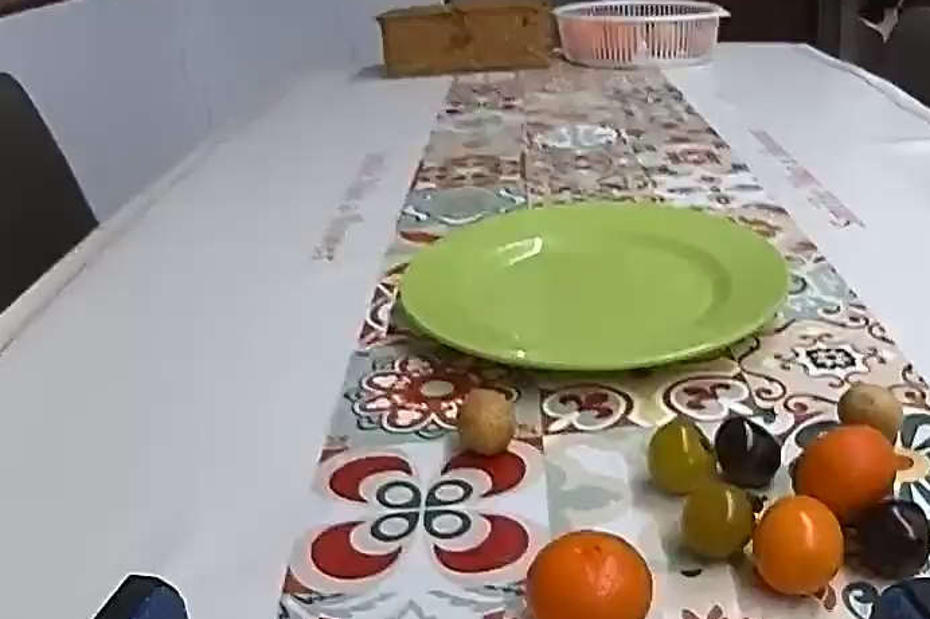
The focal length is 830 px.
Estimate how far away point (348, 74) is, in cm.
126.8
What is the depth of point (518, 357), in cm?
38.4
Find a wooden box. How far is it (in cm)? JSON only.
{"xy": [511, 32], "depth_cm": 114.8}
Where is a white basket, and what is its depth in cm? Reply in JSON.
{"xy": [601, 32], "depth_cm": 113.7}
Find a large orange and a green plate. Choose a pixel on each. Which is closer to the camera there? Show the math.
Large orange: at (586, 584), depth ≈ 24.2 cm
Green plate: at (601, 281), depth ≈ 48.8 cm
Compare the depths: 24.2 < 48.8
Closer to the camera: large orange
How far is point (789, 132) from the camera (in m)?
0.795
